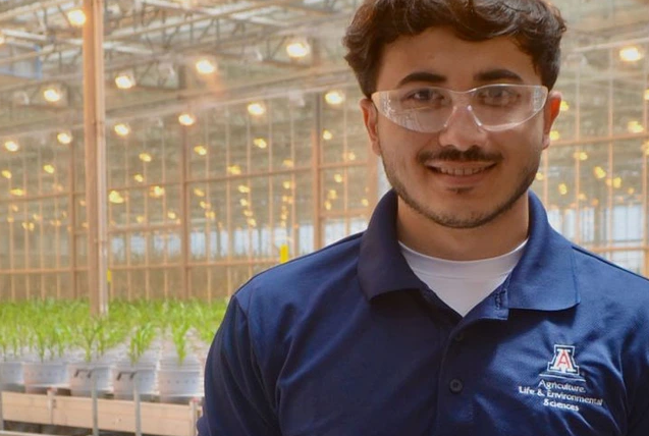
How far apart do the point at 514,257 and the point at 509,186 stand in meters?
0.08

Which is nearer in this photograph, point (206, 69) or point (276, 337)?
point (276, 337)

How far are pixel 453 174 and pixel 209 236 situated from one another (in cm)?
1968

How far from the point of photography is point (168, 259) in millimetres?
21569

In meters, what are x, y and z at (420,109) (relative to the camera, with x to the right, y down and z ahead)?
(0.09, -0.10, 1.11)

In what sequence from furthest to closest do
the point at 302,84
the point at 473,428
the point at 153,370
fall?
the point at 302,84 > the point at 153,370 > the point at 473,428

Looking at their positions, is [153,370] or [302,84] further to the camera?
[302,84]

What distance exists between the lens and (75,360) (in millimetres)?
8019

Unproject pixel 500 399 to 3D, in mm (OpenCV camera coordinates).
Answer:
(157, 162, 1070)

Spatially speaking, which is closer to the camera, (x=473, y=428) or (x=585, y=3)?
(x=473, y=428)

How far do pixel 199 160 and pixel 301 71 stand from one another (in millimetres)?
2982

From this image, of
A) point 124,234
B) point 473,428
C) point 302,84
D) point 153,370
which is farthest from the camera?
point 124,234

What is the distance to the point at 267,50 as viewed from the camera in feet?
62.1

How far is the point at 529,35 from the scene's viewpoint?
1.10 meters

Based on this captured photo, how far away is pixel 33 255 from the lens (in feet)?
78.9

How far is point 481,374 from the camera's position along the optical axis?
1.07 m

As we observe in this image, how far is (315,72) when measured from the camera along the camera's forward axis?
61.3 feet

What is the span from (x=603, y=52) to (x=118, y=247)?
426 inches

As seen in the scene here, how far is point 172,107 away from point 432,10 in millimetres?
19905

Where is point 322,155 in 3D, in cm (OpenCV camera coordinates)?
(-3, -98, 1897)

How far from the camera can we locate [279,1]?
54.4 feet

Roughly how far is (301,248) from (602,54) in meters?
6.32

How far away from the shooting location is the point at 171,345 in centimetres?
802
